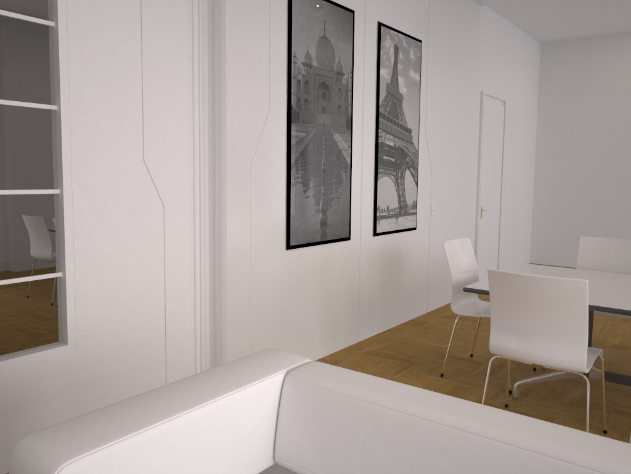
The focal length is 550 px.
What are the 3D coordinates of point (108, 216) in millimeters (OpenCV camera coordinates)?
(-1084, -48, 2863)

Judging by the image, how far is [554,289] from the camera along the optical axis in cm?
261

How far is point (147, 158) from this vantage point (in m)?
3.03

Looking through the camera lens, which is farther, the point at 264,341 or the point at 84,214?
the point at 264,341

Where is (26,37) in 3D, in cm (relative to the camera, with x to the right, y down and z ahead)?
(-133, -87, 252)

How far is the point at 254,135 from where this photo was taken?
345 cm

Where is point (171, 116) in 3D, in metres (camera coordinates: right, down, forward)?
(-0.83, -0.63, 3.14)

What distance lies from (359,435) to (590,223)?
8147 mm

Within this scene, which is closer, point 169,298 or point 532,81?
point 169,298

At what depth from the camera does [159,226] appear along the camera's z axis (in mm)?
3119

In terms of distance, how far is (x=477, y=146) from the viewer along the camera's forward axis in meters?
6.84

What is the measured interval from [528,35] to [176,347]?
7218 mm

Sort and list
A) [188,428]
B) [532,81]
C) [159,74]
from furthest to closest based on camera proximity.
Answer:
[532,81]
[159,74]
[188,428]

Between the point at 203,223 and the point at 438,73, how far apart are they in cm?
324

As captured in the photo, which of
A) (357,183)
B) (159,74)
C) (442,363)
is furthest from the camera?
(357,183)

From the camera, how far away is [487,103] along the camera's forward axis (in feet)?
22.8

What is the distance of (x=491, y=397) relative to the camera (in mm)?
3471

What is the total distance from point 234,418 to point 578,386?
3088 mm

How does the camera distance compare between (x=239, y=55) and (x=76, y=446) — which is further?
(x=239, y=55)

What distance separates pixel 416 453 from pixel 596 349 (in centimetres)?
214

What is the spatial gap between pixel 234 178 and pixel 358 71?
63.1 inches

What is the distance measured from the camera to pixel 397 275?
5.06 meters

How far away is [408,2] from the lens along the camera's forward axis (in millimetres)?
4884
